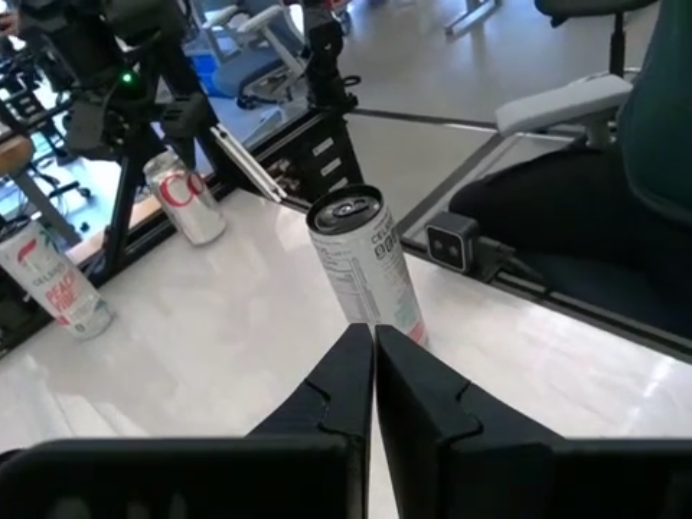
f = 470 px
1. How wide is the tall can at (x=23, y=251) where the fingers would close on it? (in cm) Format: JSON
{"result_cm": 5.8}
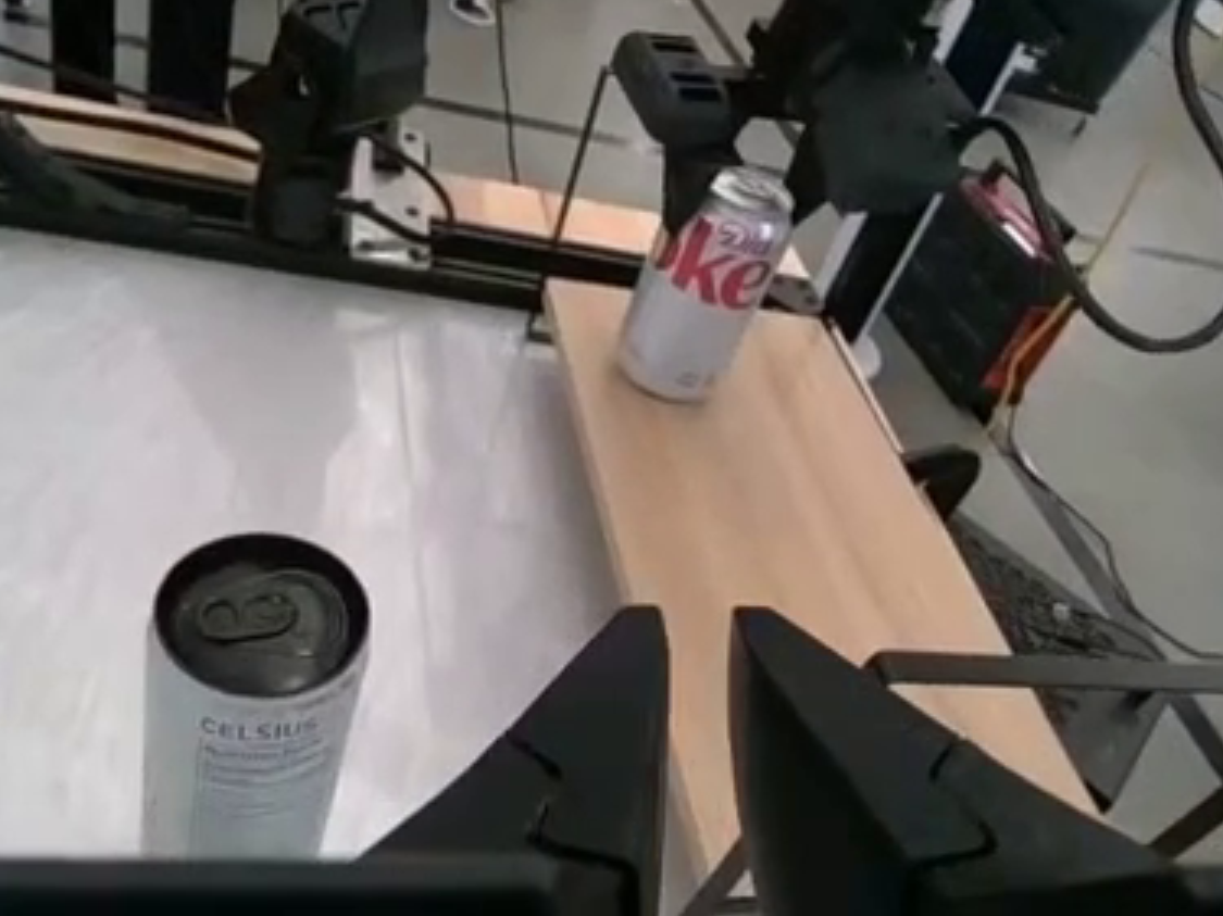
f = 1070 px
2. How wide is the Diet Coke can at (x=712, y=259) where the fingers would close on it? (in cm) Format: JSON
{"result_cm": 6.0}
